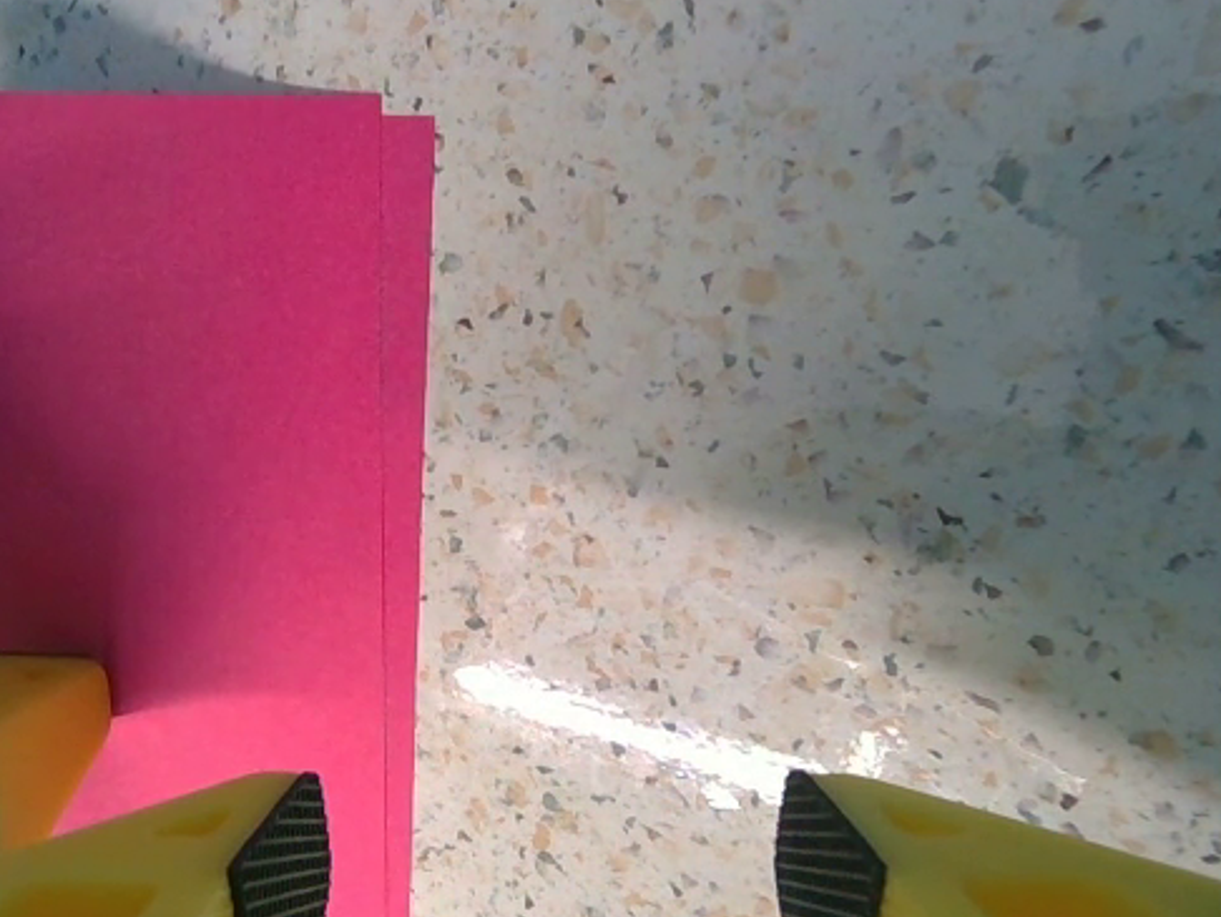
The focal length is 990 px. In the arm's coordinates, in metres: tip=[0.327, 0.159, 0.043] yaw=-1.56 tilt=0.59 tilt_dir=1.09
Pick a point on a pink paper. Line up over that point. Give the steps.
Pink paper: at (179, 282)
Where the gripper would land: (699, 681)
Error right in the image ≈ -0.078 m
Error up in the image ≈ 0.050 m
Image right, in the arm's axes = (cos(yaw), sin(yaw)) = (cos(-1.56), sin(-1.56)) = (0.011, -1.000)
Image up, in the arm's axes = (-sin(yaw), cos(yaw)) = (1.000, 0.011)
Move = error right * image right + error up * image up = -0.078 * (0.011, -1.000) + 0.050 * (1.000, 0.011) = (0.049, 0.079) m
Target = tip + move = (0.327, 0.159) + (0.049, 0.079) = (0.376, 0.238) m
Length of the move = sqrt(0.049^2 + 0.079^2) = 0.093 m
Lined up to begin with (within 0.02 m)? 0.093 >= 0.02, so no
